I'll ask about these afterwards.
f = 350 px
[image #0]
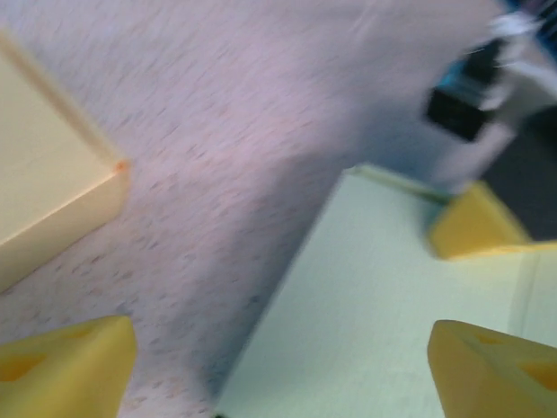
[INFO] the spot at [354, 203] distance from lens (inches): 7.8
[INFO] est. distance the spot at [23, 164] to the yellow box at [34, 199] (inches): 0.7
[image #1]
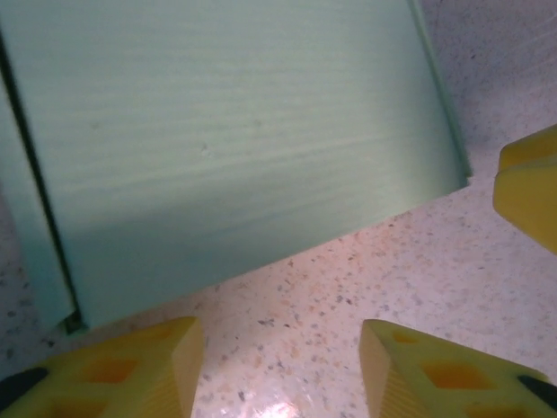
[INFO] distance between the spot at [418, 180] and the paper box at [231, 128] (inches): 2.8
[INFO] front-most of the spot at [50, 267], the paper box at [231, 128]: spot at [50, 267]
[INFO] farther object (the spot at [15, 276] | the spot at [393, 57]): spot at [393, 57]
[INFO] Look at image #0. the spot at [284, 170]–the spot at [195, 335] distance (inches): 5.1
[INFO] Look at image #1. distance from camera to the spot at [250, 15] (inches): 3.9
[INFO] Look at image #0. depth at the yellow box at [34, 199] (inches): 5.9
